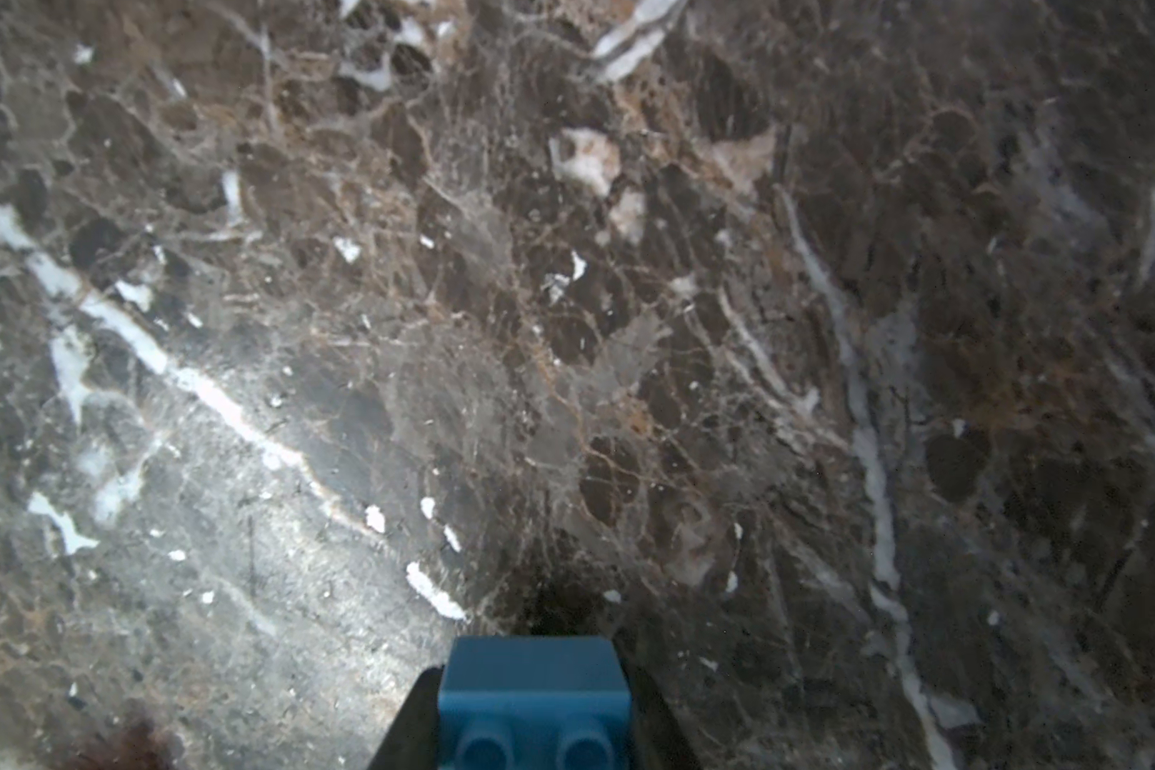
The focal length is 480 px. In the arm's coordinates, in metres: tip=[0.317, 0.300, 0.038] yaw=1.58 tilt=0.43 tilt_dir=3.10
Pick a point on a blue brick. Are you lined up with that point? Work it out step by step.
Blue brick: at (533, 718)
Going straight down, the gripper lands at: (528, 692)
Error right in the image: about 0.000 m
Error up in the image: about 0.006 m, ignoring height (the point only appears below the landing spot because of the viewpoint)
Image right, in the arm's axes = (cos(yaw), sin(yaw)) = (cos(1.58), sin(1.58)) = (-0.009, 1.000)
Image up, in the arm's axes = (-sin(yaw), cos(yaw)) = (-1.000, -0.009)
Move = error right * image right + error up * image up = 0.000 * (-0.009, 1.000) + 0.006 * (-1.000, -0.009) = (-0.006, 0.000) m
Target = tip + move = (0.317, 0.300) + (-0.006, 0.000) = (0.311, 0.300) m
Length of the move = sqrt((-0.006)^2 + 0.000^2) = 0.006 m
Lined up (within 0.02 m)? 0.006 < 0.02, so yes
